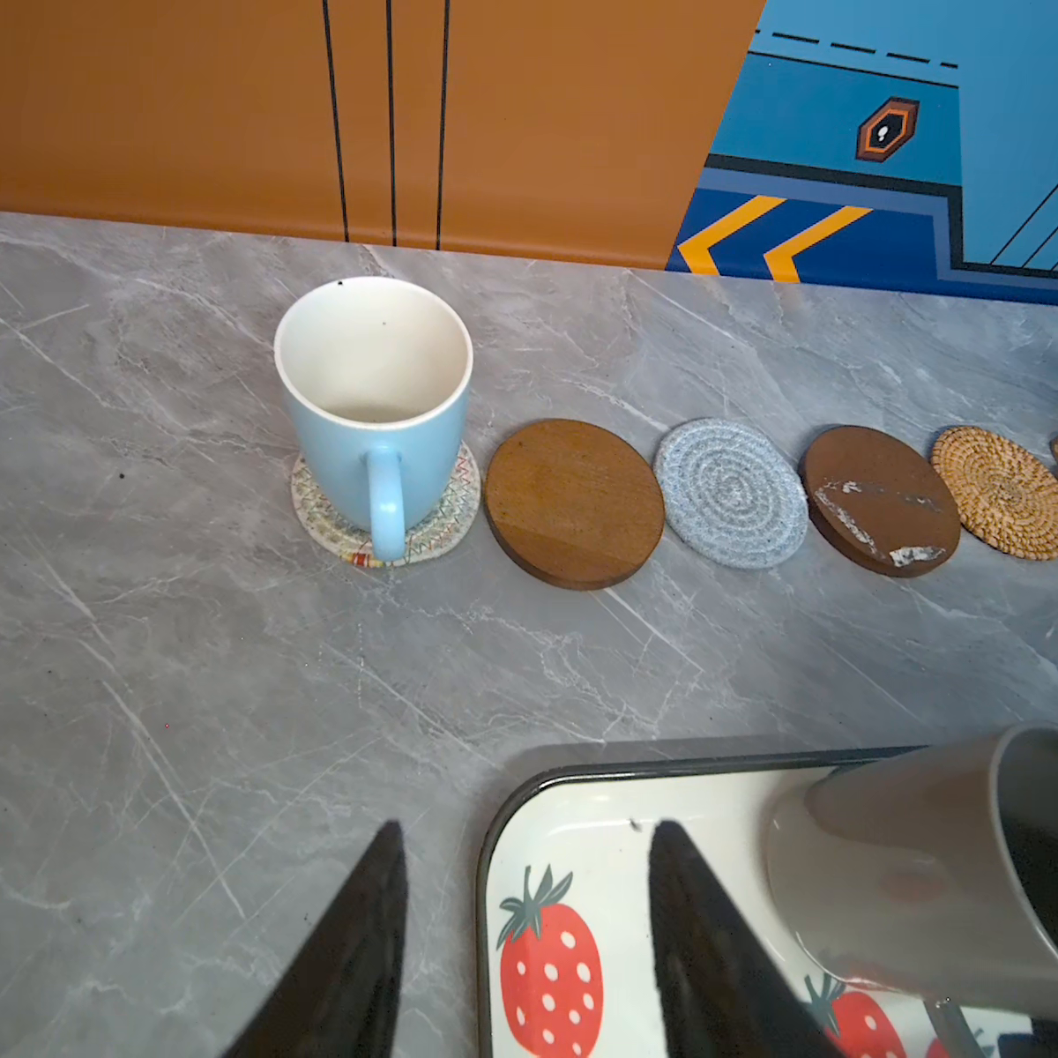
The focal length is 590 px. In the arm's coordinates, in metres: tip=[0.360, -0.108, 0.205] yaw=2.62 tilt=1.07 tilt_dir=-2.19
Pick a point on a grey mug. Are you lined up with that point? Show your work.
Grey mug: pixel (989, 871)
Where the gripper would land if lowered straight down: (444, 916)
Error right in the picture ~ 0.151 m
Error up in the picture ~ 0.006 m
Picture right, in the arm's axes = (cos(yaw), sin(yaw)) = (cos(2.62), sin(2.62)) = (-0.867, 0.498)
Picture up, in the arm's axes = (-sin(yaw), cos(yaw)) = (-0.498, -0.867)
Move = error right * picture right + error up * picture up = 0.151 * (-0.867, 0.498) + 0.006 * (-0.498, -0.867) = (-0.134, 0.070) m
Goal = tip + move = (0.360, -0.108) + (-0.134, 0.070) = (0.226, -0.038) m
Length of the move = sqrt((-0.134)**2 + 0.070**2) = 0.151 m
Lined up (within 0.02 m)? 0.151 >= 0.02, so no
